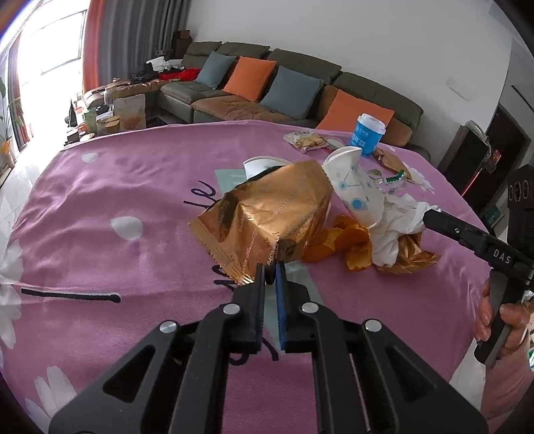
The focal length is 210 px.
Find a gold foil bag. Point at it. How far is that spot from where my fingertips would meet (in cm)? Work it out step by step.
Where the fingertips would meet: at (269, 268), depth ≈ 13.1 cm
Gold foil bag: at (267, 219), depth ≈ 12.4 cm
Ahead = object depth − fingertip depth = 12.4 − 13.1 = -0.7 cm
Right of the fingertips ≈ -0.1 cm
Down from the fingertips ≈ -3.2 cm
Distance = √(ahead² + right² + down²) = √((-0.7)² + (-0.1)² + (-3.2)²) = 3.3 cm
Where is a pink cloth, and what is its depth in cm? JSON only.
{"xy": [143, 175], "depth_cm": 19.0}
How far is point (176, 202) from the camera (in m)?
0.17
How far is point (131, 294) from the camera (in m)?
0.11
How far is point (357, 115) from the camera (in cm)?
112.7
